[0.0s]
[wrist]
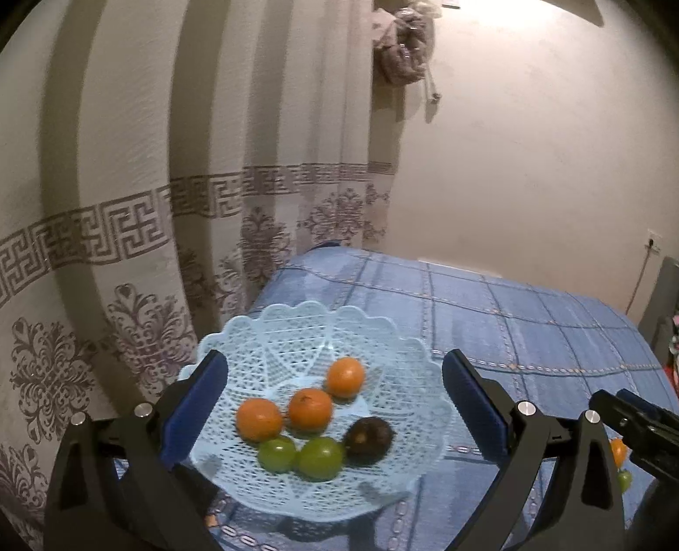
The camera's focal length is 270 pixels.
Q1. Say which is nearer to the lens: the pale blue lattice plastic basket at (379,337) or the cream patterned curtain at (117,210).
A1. the cream patterned curtain

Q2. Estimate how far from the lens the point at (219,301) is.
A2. 31.1 centimetres

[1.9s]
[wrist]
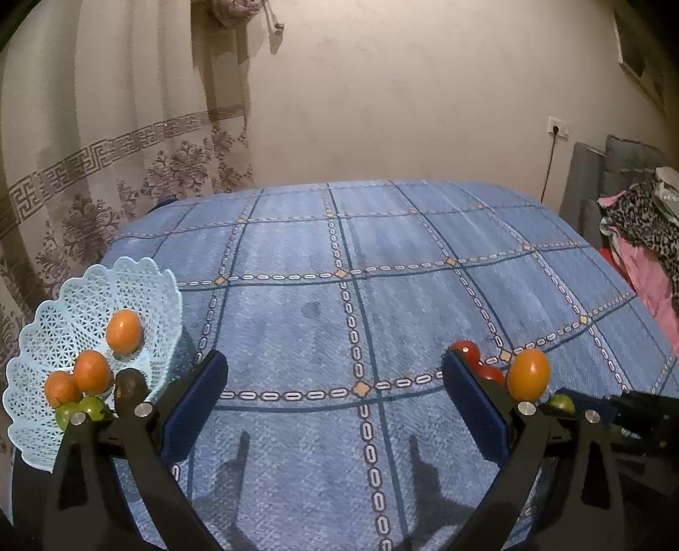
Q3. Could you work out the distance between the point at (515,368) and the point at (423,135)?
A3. 107.8 centimetres

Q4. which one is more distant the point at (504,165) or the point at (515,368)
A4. the point at (504,165)

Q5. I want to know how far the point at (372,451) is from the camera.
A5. 14.0 centimetres

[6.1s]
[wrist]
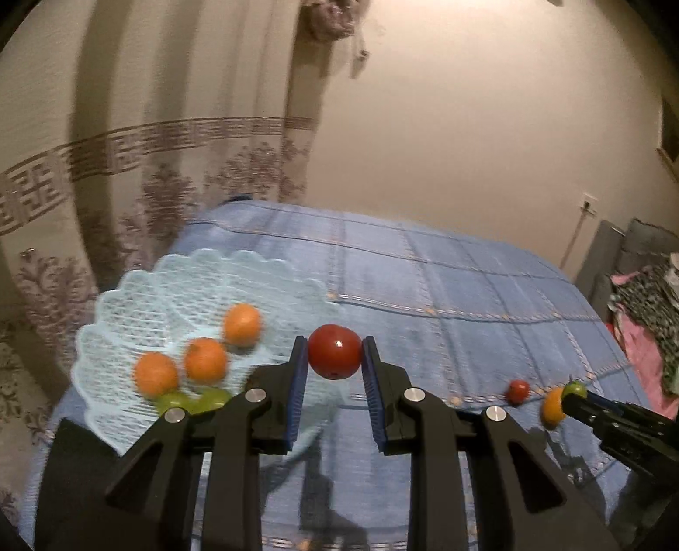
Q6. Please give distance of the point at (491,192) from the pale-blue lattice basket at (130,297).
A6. 130.8 centimetres

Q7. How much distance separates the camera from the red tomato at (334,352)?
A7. 11.7 centimetres

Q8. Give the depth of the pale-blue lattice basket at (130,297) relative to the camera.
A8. 19.2 centimetres

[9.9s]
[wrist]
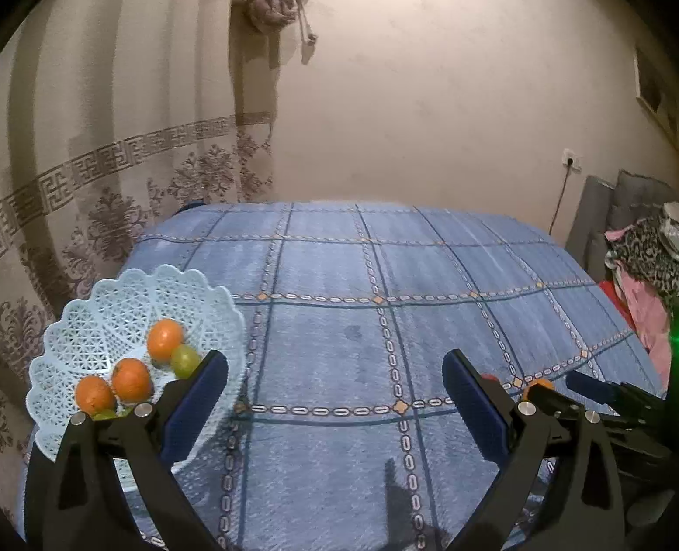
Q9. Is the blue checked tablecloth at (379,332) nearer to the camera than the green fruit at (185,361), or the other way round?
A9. the green fruit

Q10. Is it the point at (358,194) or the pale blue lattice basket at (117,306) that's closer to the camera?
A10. the pale blue lattice basket at (117,306)

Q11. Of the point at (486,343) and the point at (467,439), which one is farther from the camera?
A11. the point at (486,343)

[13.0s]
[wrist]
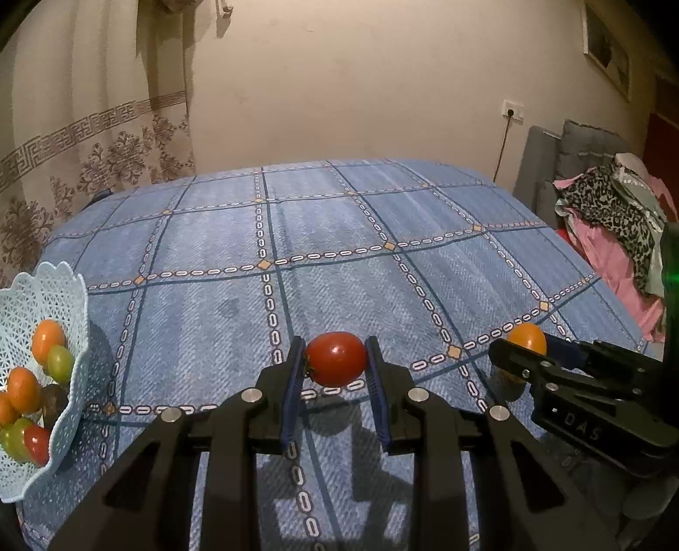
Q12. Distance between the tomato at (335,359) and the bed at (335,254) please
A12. 16.1 centimetres

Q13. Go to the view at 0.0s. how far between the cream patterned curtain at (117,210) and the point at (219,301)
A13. 18.3 centimetres

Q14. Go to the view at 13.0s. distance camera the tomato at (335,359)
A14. 10.6 centimetres

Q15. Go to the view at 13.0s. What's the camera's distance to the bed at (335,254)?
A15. 25.8 centimetres

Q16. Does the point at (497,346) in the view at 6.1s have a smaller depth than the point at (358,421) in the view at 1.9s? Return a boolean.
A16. false

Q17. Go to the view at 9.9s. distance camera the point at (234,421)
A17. 17.1 centimetres

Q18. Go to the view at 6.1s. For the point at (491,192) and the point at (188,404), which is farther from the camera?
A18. the point at (491,192)

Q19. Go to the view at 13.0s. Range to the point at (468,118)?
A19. 101.6 centimetres

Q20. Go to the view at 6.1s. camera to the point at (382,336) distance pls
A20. 27.4 centimetres

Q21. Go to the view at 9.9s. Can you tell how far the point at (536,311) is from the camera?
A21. 28.1 centimetres

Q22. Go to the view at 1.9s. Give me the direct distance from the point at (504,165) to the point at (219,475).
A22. 143.0 centimetres

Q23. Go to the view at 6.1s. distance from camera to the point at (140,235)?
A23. 25.8 centimetres

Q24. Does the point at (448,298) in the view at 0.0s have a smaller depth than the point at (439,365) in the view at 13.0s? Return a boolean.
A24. false

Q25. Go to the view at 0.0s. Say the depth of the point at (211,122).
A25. 23.0 centimetres

